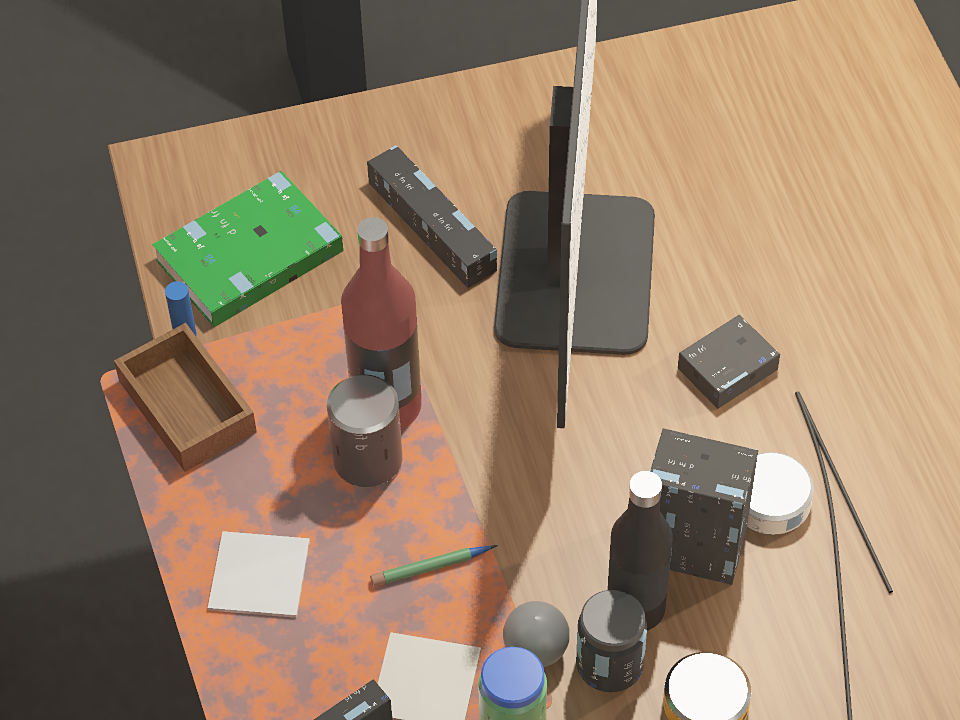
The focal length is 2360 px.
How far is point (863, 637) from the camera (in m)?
2.383
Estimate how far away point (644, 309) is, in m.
2.614
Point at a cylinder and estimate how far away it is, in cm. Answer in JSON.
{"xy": [179, 305], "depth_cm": 254.9}
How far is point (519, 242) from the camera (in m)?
2.671
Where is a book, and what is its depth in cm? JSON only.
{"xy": [248, 248], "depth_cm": 264.8}
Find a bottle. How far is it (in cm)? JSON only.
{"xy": [642, 548], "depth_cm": 226.7}
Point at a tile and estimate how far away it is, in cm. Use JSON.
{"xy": [428, 678], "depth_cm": 235.6}
